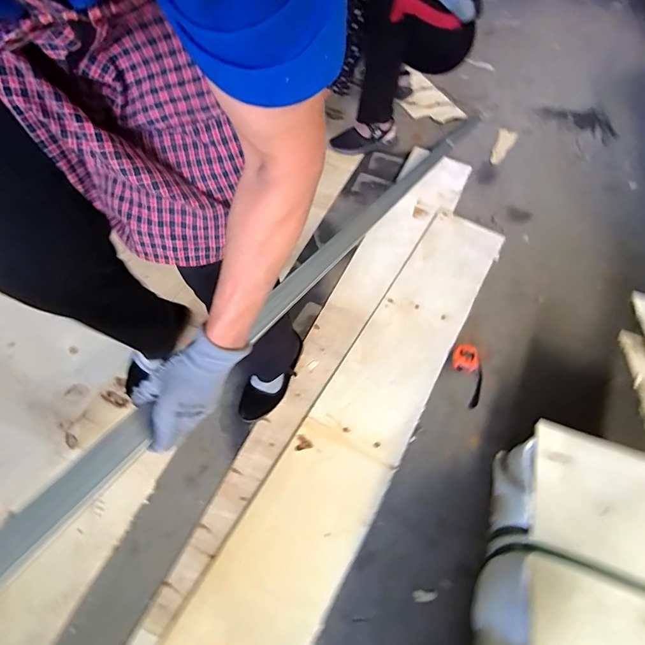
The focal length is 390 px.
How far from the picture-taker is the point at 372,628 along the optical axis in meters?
0.73

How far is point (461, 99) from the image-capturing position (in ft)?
5.91

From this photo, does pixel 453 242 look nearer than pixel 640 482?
No

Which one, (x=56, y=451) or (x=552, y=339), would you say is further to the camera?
(x=552, y=339)

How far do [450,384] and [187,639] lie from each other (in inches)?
29.40

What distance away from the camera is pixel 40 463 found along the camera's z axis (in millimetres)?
830

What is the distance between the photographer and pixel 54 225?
1.737ft

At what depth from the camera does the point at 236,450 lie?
875 mm

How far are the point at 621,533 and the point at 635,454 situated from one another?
147 mm

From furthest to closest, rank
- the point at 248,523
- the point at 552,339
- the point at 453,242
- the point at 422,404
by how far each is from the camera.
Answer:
the point at 453,242
the point at 552,339
the point at 422,404
the point at 248,523

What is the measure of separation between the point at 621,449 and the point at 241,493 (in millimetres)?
710

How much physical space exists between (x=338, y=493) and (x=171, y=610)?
1.199ft

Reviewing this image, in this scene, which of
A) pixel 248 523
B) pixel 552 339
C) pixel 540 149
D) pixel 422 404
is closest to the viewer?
pixel 248 523

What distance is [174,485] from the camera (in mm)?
829

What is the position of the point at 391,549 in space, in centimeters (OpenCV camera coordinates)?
(13.6, 45.2, 78.4)

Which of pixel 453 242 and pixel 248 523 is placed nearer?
pixel 248 523

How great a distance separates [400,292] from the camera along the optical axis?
113.6cm

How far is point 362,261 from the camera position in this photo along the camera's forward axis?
1220mm

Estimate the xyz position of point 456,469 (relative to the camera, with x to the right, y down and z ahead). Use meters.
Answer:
(0.292, 0.322, 0.864)

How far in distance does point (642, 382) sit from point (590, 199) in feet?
3.19

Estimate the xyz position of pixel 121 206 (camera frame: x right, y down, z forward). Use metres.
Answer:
(-0.239, -0.138, 0.469)

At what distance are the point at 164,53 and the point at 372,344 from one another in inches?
30.47

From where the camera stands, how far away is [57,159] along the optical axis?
0.43 m
